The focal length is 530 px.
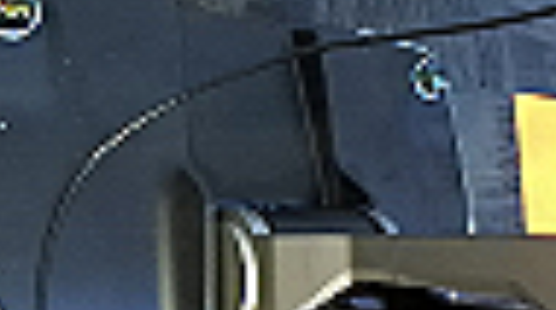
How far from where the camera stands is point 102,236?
1.468ft

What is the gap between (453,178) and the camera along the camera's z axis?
29.33 inches

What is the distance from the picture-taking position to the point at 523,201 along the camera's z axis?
129.3 centimetres

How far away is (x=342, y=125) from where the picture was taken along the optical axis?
2.146 ft

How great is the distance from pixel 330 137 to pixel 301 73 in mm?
99

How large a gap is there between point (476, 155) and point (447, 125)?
0.508 metres

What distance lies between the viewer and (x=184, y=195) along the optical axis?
490 mm

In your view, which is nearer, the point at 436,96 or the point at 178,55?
the point at 178,55

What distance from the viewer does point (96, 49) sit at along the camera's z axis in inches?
19.51

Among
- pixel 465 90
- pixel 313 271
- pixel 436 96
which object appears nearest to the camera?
pixel 313 271

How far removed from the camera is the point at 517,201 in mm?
1292

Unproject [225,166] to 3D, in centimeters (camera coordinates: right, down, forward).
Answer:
(-5.8, 1.3, 57.2)

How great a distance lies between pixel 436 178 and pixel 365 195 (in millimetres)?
143

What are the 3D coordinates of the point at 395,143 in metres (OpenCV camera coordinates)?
(0.149, -0.014, 0.699)

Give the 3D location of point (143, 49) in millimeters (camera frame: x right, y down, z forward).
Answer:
(-137, -107, 526)

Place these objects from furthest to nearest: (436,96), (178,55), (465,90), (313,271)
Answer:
(465,90), (436,96), (178,55), (313,271)

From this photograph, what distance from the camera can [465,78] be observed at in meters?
1.241

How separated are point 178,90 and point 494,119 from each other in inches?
37.66

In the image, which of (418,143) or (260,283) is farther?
(418,143)

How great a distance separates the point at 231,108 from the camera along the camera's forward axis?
0.607m

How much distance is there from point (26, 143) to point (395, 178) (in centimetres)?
44.2

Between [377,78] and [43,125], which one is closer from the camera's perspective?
[43,125]

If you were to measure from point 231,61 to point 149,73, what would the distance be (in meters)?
0.136
